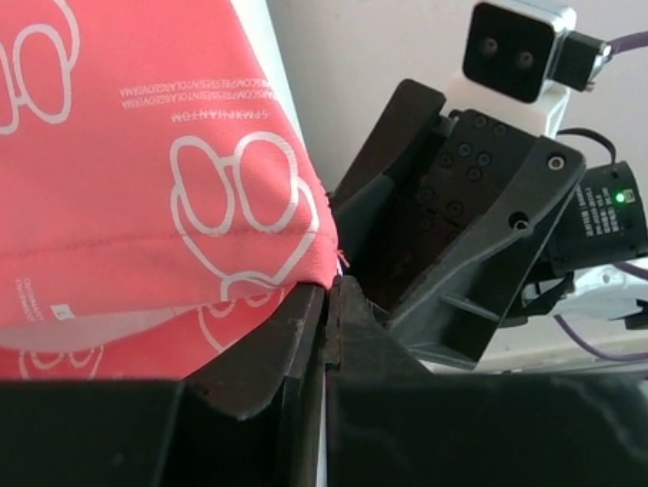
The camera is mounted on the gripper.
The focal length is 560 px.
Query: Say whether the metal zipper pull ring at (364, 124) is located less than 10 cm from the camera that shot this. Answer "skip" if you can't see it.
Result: skip
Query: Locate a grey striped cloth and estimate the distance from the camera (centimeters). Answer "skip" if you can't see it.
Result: skip
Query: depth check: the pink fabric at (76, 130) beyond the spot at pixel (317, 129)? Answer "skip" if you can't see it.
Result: No
